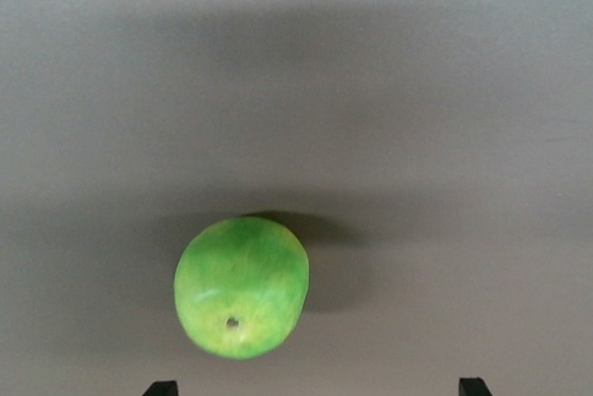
[request] 0.2 metres of clearance, enough for the apple @ x=241, y=285?
[reply] yep
